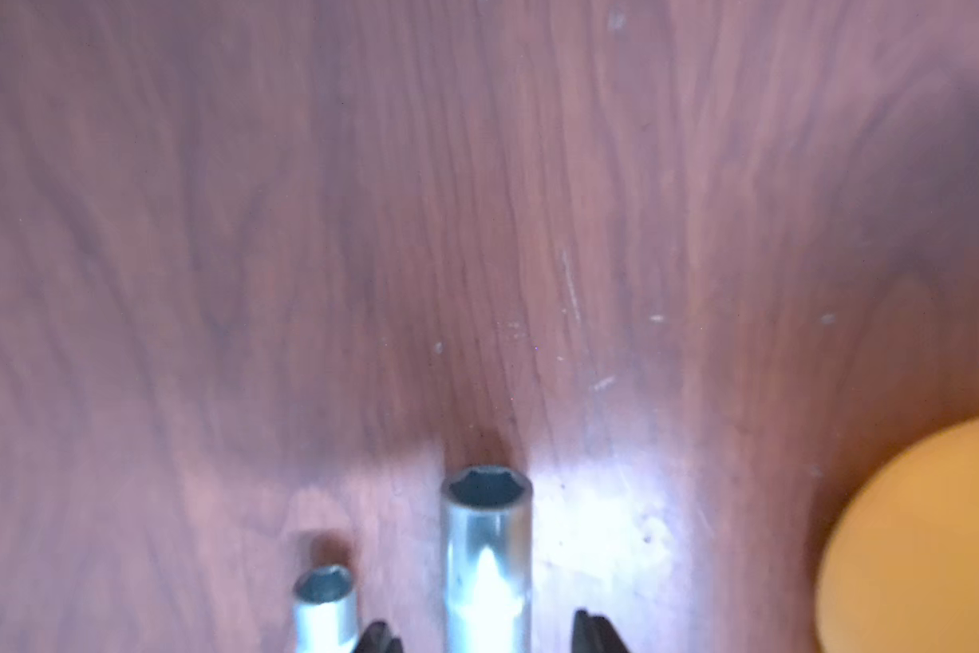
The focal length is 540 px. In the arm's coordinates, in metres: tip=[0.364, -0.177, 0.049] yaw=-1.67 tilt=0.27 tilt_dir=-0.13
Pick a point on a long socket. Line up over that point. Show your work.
Long socket: pixel (487, 584)
Where the gripper would land: (493, 574)
Gap right in the picture ≈ -0.002 m
Gap up in the picture ≈ -0.002 m
Picture right, in the arm's axes = (cos(yaw), sin(yaw)) = (cos(-1.67), sin(-1.67)) = (-0.099, -0.995)
Picture up, in the arm's axes = (-sin(yaw), cos(yaw)) = (0.995, -0.099)
Move = gap right × picture right + gap up × picture up = -0.002 × (-0.099, -0.995) + (-0.002) × (0.995, -0.099) = (-0.002, 0.002) m
Target = tip + move = (0.364, -0.177) + (-0.002, 0.002) = (0.362, -0.175) m
Length of the move = √((-0.002)² + 0.002²) = 0.003 m
Lined up before moving (within 0.02 m)? 0.003 < 0.02, so yes
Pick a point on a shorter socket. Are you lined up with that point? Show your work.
Shorter socket: pixel (325, 624)
Where the gripper would land: (493, 574)
Gap right in the picture ≈ -0.037 m
Gap up in the picture ≈ -0.015 m
Picture right, in the arm's axes = (cos(yaw), sin(yaw)) = (cos(-1.67), sin(-1.67)) = (-0.099, -0.995)
Picture up, in the arm's axes = (-sin(yaw), cos(yaw)) = (0.995, -0.099)
Move = gap right × picture right + gap up × picture up = -0.037 × (-0.099, -0.995) + (-0.015) × (0.995, -0.099) = (-0.011, 0.038) m
Target = tip + move = (0.364, -0.177) + (-0.011, 0.038) = (0.353, -0.139) m
Length of the move = √((-0.011)² + 0.038²) = 0.040 m
Lined up (within 0.02 m)? 0.040 ≥ 0.02, so no
